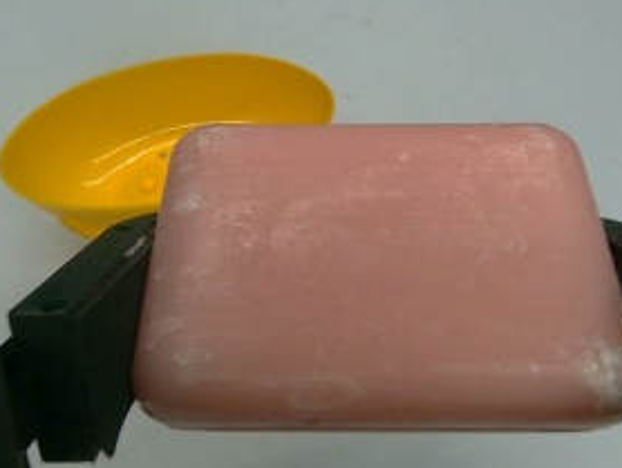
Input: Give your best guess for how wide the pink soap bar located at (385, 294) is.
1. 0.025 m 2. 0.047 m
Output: 2. 0.047 m
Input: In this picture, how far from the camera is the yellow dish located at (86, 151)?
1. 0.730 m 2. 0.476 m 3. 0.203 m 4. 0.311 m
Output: 3. 0.203 m
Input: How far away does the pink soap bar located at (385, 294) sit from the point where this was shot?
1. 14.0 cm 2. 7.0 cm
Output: 2. 7.0 cm
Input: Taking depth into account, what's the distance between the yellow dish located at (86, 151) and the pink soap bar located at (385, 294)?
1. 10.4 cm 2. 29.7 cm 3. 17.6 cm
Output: 3. 17.6 cm
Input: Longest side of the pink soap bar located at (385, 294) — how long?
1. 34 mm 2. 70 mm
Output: 2. 70 mm
